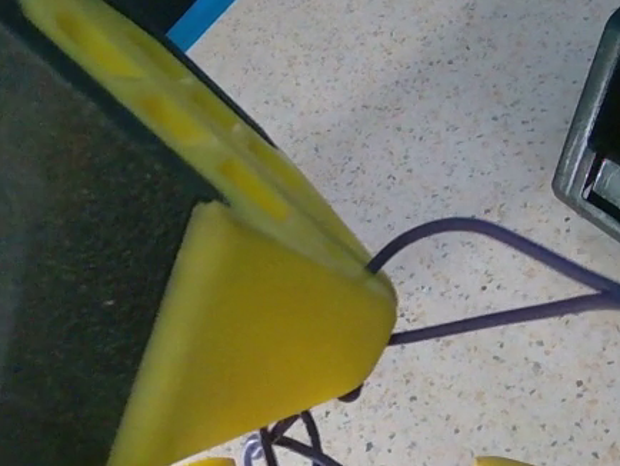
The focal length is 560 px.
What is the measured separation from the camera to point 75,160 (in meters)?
0.052

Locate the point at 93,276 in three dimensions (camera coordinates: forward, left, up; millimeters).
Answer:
(55, 21, -4)

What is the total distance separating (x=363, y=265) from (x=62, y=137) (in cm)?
4.3

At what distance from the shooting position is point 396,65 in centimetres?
33.8

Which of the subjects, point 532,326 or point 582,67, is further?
point 582,67

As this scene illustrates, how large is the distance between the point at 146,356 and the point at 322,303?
0.021 metres

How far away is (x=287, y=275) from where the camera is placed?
0.198ft

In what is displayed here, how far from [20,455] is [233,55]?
0.421 metres

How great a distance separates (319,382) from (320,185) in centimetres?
26.0

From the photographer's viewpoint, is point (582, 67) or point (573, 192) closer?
point (573, 192)

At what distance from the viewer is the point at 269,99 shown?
39.5cm

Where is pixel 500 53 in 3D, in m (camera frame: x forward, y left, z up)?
(0.296, -0.101, 0.094)

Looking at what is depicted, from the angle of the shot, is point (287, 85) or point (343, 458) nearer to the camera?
point (343, 458)

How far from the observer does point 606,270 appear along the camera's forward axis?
215 mm

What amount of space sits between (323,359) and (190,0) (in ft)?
1.791

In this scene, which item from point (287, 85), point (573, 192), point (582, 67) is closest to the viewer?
point (573, 192)

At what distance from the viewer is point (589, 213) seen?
19.7 centimetres

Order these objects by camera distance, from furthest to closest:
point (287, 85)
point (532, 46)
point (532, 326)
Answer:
point (287, 85) → point (532, 46) → point (532, 326)

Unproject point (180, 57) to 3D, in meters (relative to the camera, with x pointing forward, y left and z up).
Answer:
(0.096, 0.021, 0.029)

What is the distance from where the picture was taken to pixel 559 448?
7.66 inches

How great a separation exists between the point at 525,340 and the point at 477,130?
4.46 inches

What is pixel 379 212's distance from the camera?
0.967 ft

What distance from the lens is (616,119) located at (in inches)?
7.44
